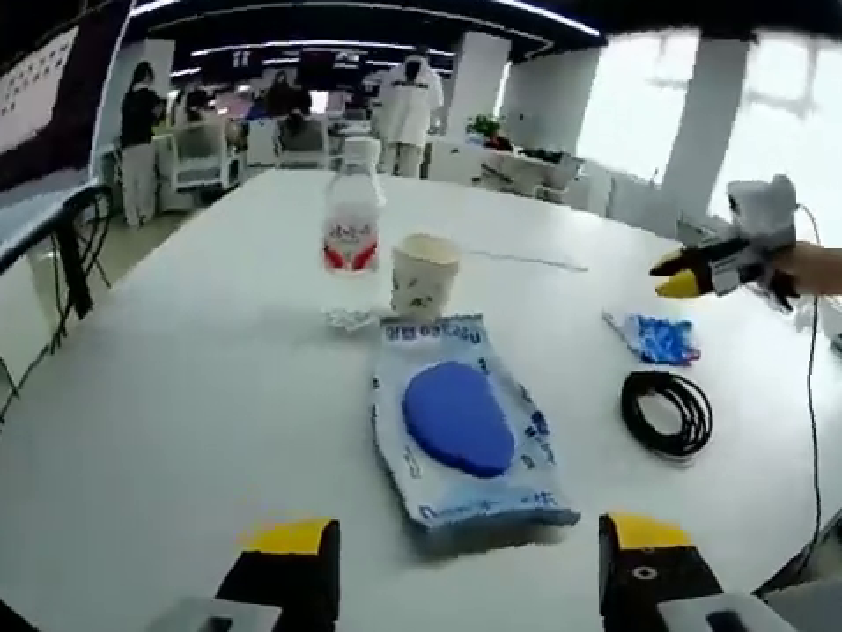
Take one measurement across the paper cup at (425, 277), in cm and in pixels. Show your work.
Physical span ≈ 5.5 cm
Edges: (394, 276), (454, 278)
Apparent span = √((454 − 394)² + (278 − 276)²) = 60 px
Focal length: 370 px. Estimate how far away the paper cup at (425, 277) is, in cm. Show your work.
Depth = focal length × physical span ÷ apparent span = 370 × 5.5 ÷ 60 = 33.9 cm
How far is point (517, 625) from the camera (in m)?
0.162
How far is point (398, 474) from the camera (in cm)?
21.1
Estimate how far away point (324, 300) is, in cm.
37.2
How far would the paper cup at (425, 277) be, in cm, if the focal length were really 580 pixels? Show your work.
Depth = focal length × physical span ÷ apparent span = 580 × 5.5 ÷ 60 = 53.2 cm
